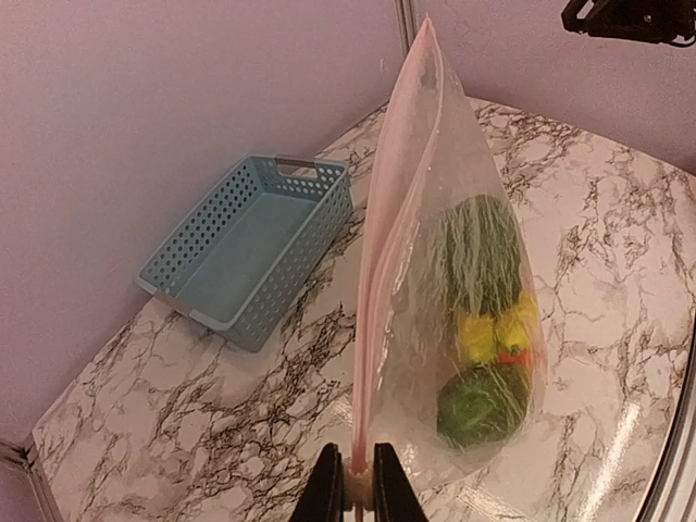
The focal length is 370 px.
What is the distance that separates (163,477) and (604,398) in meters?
0.513

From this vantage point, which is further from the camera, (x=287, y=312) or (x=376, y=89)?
(x=376, y=89)

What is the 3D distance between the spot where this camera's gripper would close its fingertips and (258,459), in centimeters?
32.3

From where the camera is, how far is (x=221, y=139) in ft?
1.805

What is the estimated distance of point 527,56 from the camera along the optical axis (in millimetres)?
629

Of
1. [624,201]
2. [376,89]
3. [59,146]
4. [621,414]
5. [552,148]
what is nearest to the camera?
[621,414]

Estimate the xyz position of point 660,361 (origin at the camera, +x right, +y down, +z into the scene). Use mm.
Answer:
(362, 110, 320)

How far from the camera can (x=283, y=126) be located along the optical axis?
0.635 m

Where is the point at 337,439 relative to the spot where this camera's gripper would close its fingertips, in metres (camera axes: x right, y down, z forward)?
(-0.019, 0.127, 0.264)

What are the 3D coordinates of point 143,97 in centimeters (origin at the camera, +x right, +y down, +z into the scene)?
(-29.9, -24.1, 42.1)

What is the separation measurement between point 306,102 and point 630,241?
23.94 inches

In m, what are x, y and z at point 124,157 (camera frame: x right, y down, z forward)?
(-0.328, -0.158, 0.437)

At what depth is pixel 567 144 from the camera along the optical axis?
597 millimetres

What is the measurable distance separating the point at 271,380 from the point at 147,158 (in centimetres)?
36.3

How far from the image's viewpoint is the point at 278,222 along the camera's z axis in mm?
586

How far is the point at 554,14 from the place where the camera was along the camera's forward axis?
0.525 metres

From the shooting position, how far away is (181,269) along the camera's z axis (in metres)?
0.526

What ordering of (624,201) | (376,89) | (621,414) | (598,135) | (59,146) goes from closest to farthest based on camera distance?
(621,414)
(59,146)
(624,201)
(598,135)
(376,89)

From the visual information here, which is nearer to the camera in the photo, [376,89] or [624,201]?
[624,201]

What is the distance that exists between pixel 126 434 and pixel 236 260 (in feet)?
1.013

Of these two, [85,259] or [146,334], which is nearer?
[85,259]

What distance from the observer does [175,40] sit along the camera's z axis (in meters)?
0.416

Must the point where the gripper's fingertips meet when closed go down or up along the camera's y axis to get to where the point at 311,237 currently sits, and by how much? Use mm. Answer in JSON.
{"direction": "up", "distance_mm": 93}

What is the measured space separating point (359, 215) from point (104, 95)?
419 millimetres

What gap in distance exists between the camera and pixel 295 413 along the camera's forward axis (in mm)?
384

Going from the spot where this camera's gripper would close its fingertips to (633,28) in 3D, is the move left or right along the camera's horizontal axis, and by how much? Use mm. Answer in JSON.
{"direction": "right", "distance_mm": 214}

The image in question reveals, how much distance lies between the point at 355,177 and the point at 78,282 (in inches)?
19.20
